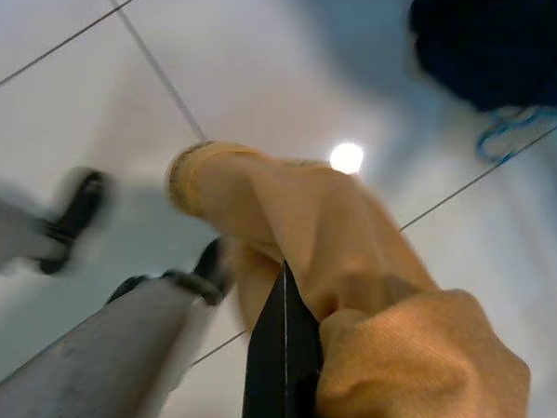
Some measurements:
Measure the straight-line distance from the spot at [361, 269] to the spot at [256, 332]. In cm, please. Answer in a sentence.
Going straight from the spot at [361, 269] to the spot at [256, 332] covers 3 cm.
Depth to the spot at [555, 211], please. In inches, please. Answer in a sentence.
In camera coordinates, the spot at [555, 211] has a depth of 29 in.
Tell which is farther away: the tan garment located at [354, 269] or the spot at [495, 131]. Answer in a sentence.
For the tan garment located at [354, 269] versus the spot at [495, 131], the deeper object is the spot at [495, 131].
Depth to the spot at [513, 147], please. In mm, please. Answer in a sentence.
The spot at [513, 147] has a depth from the camera of 665 mm.
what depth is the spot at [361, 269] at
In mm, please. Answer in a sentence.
The distance from the camera to the spot at [361, 269] is 84 mm.
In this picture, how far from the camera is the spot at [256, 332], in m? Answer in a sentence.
The spot at [256, 332] has a depth from the camera of 0.08 m.
